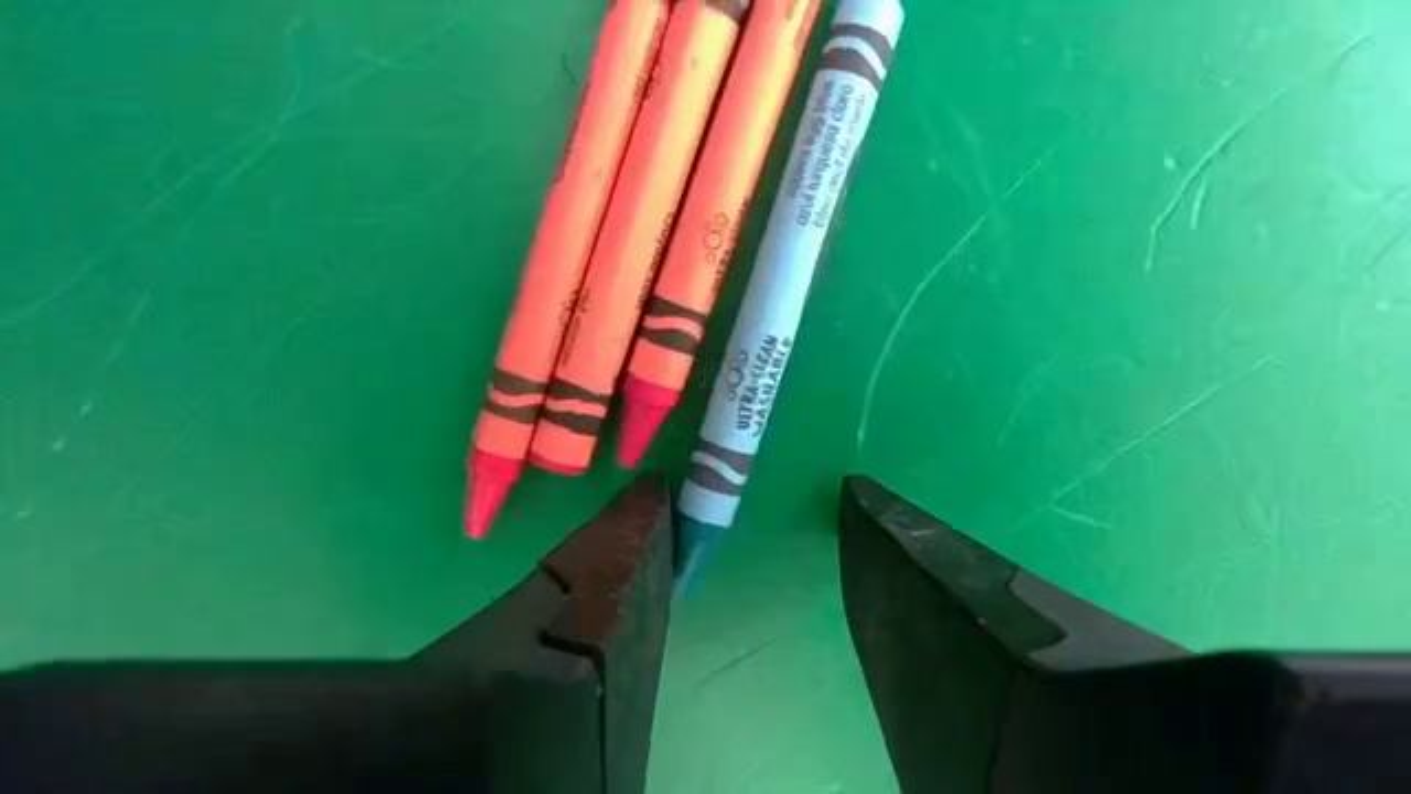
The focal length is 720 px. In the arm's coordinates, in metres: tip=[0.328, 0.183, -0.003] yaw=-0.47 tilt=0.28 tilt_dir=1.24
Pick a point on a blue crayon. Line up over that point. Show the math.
Blue crayon: pixel (777, 287)
Spot straight below the gripper: (770, 511)
Gap right in the picture ≈ 0.000 m
Gap up in the picture ≈ 0.034 m
Picture right, in the arm's axes = (cos(yaw), sin(yaw)) = (cos(-0.47), sin(-0.47)) = (0.892, -0.453)
Picture up, in the arm's axes = (-sin(yaw), cos(yaw)) = (0.453, 0.892)
Move = gap right * picture right + gap up * picture up = 0.000 * (0.892, -0.453) + 0.034 * (0.453, 0.892) = (0.015, 0.030) m
Target = tip + move = (0.328, 0.183) + (0.015, 0.030) = (0.343, 0.213) m
Distance to move = sqrt(0.015^2 + 0.030^2) = 0.034 m
Lined up to begin with (within 0.02 m)? 0.034 >= 0.02, so no
